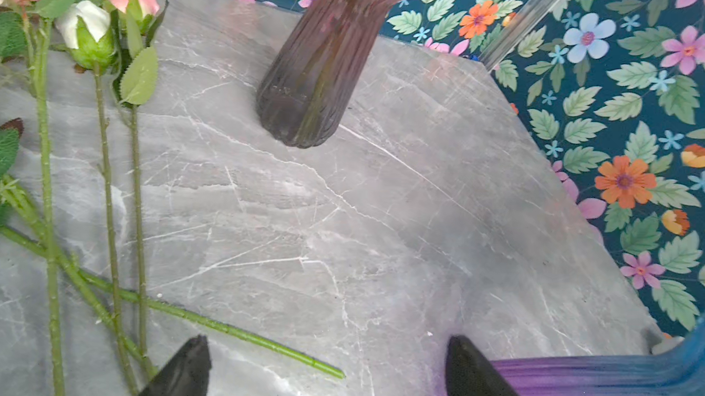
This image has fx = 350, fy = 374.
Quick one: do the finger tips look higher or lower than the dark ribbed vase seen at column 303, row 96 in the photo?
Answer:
lower
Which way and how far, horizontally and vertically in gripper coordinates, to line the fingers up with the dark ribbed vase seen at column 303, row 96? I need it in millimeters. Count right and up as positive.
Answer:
[-32, -28]
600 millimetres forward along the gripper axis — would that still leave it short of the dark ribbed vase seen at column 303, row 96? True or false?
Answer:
false
